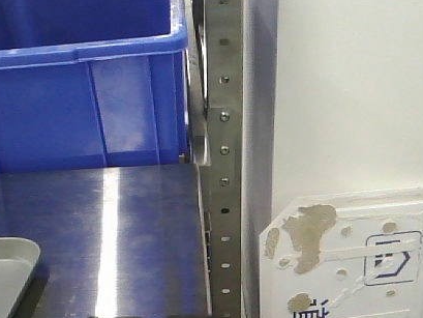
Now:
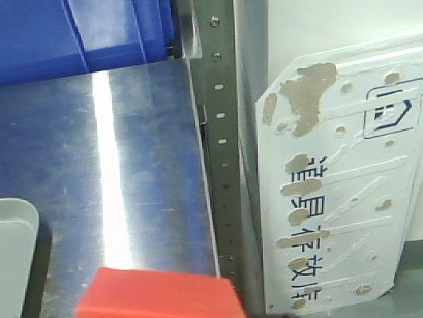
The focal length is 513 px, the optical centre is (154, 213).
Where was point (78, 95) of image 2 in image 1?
[94, 181]
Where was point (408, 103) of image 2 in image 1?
[406, 254]
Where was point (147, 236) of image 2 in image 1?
[142, 282]
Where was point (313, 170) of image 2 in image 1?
[315, 312]
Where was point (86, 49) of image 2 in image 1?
[108, 150]
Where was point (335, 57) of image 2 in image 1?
[335, 201]
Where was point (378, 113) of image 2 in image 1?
[377, 260]
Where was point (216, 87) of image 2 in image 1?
[222, 211]
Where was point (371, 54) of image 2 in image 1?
[368, 202]
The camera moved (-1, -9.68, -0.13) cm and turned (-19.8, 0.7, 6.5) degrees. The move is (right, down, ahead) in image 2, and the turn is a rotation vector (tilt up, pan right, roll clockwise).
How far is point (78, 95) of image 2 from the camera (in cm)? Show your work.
Same point in image 1: (94, 181)
Lens distortion: small
Corrected for the turn = (94, 181) rotated by (19.8, -0.7, -6.5) degrees = (68, 0)
Shift in y = 0 - 95 = -95 px
Pixels from centre = 0 - 213 = -213 px
Depth = (focal length * move down - pixels from centre * move ahead) / shift = (513 * (-9.68) - (-213) * (-0.13)) / (-95) = (-4965.84 - 27.69) / (-95) = -4993.53 / (-95) = 52.6 cm
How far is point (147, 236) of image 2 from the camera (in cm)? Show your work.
Same point in image 1: (142, 282)
Lens distortion: small
Corrected for the turn = (142, 282) rotated by (19.8, -0.7, -6.5) degrees = (133, 104)
Shift in y = 104 - 236 = -132 px
Pixels from centre = 104 - 213 = -109 px
Depth = (focal length * move down - pixels from centre * move ahead) / shift = (513 * (-9.68) - (-109) * (-0.13)) / (-132) = (-4965.84 - 14.17) / (-132) = -4980.01 / (-132) = 37.7 cm
